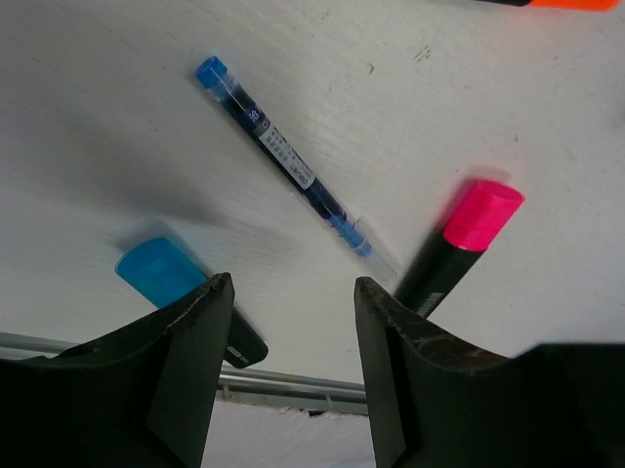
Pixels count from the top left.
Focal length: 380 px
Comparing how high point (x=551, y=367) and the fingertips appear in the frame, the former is lower.
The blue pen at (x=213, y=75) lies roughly 3 in from the fingertips.
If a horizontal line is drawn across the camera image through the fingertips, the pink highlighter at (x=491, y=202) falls above it.
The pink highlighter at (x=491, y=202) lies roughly 4 in from the fingertips.
